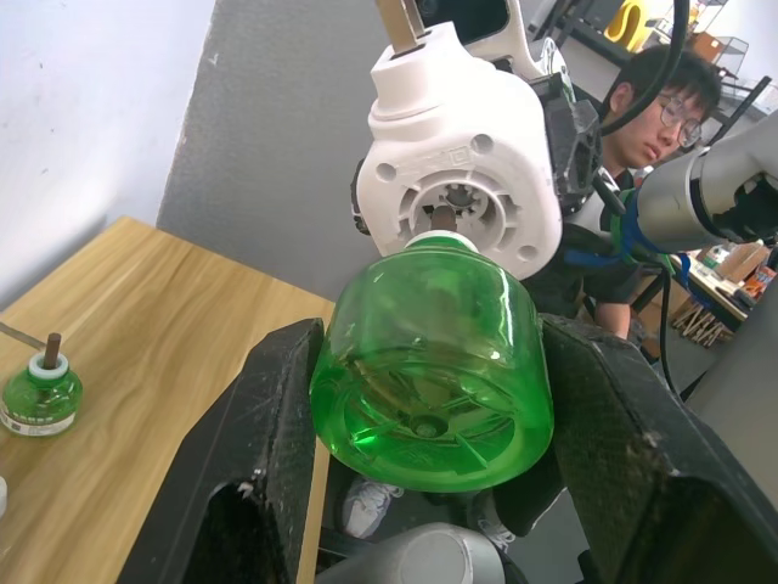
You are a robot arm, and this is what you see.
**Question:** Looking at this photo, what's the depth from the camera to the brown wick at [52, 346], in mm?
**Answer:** 307 millimetres

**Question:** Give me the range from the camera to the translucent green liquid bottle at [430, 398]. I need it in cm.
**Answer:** 8.2 centimetres

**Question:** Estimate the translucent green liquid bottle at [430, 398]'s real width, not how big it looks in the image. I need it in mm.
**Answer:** 40 millimetres

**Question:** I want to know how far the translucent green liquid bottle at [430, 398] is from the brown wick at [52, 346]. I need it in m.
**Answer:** 0.315 metres

